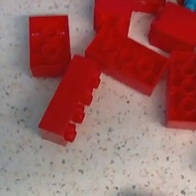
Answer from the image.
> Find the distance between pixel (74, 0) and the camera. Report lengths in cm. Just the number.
36.4
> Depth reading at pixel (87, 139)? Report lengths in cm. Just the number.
31.7
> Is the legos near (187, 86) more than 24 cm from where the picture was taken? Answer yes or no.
yes
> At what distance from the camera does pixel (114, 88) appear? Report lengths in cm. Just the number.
33.3
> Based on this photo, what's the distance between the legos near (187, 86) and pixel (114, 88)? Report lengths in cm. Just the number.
6.3
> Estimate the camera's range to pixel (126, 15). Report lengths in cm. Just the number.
32.6
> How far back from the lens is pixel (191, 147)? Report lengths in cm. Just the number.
31.4
